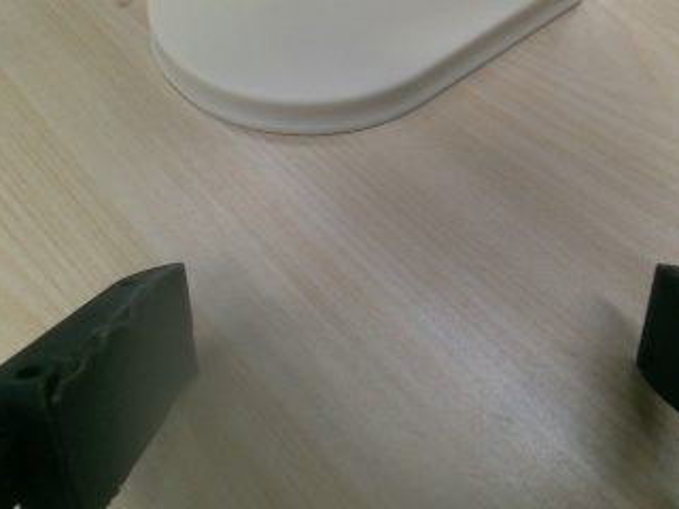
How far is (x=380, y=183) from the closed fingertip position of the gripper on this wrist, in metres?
0.028

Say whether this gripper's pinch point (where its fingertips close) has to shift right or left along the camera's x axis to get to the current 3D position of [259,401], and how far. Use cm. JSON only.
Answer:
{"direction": "left", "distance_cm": 3.3}

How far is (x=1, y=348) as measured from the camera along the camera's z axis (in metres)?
0.102

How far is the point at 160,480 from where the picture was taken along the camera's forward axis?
3.46 inches

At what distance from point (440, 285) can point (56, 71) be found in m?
0.130

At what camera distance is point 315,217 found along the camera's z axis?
0.113 metres

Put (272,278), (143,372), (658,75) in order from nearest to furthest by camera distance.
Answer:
1. (143,372)
2. (272,278)
3. (658,75)

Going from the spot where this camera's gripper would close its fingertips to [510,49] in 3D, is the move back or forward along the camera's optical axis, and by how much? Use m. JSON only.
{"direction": "forward", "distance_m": 0.027}

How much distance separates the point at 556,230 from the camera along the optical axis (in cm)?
10.8

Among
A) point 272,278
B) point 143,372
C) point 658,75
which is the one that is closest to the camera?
point 143,372

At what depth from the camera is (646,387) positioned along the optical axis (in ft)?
0.296

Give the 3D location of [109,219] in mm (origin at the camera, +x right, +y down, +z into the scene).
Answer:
(-56, -9, 117)

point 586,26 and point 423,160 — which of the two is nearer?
point 423,160

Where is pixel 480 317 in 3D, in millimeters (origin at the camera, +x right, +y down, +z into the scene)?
(31, 14, 99)

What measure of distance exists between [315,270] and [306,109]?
0.045 metres

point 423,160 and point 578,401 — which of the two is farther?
point 423,160

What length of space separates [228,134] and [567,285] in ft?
0.311

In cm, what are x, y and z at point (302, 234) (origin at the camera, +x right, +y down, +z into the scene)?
(-0.9, -0.5, 11.1)

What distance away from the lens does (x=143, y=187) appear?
0.396 ft

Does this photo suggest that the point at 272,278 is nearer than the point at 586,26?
Yes

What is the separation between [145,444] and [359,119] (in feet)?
0.297

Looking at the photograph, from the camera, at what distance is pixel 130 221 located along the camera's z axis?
116 millimetres

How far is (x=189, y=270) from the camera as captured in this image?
0.109 m

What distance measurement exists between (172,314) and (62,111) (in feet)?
0.296

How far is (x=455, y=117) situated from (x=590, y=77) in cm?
4.5

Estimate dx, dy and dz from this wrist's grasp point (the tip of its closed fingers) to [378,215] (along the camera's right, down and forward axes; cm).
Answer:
(-0.8, -1.8, 0.1)

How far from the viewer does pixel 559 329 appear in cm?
9.7
